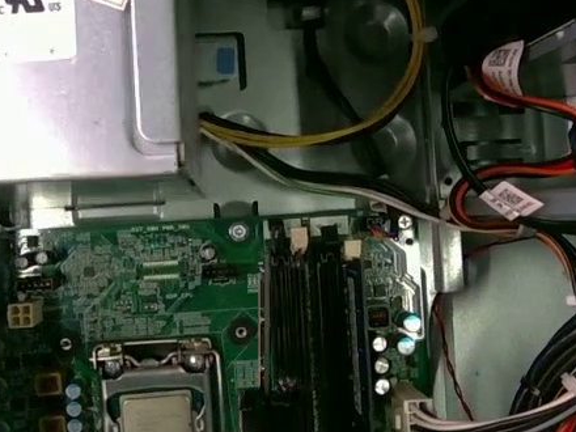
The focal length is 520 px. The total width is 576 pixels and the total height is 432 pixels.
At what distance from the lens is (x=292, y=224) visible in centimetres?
22.4

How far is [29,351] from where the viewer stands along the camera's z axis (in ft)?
0.69

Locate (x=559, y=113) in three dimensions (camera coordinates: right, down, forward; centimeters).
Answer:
(8.3, -3.2, 16.7)

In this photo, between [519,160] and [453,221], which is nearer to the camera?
[453,221]

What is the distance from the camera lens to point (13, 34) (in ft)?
0.25

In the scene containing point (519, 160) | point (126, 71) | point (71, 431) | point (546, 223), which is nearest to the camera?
point (126, 71)

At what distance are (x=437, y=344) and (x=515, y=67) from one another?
0.422 feet

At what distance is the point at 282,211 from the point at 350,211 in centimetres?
3.0

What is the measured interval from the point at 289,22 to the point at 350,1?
2.9cm

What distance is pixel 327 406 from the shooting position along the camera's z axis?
22.3cm

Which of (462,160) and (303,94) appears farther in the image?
(303,94)

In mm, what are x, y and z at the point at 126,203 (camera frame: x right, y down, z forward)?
(-70, -5, 219)

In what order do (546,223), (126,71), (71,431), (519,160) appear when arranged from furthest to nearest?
(519,160), (71,431), (546,223), (126,71)

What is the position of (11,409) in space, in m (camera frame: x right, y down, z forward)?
(-0.118, 0.082, 0.210)

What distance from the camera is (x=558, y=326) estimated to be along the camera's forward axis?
0.854 feet

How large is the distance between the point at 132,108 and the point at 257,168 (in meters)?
0.15

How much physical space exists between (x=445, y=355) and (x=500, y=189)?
104mm

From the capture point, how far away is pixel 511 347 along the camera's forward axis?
0.26m

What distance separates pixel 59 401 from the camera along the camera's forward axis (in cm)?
21.1

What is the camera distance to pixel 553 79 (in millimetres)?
207

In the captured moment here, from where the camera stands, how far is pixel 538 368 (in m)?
0.20

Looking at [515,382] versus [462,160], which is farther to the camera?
[515,382]

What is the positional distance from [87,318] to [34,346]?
0.03 meters
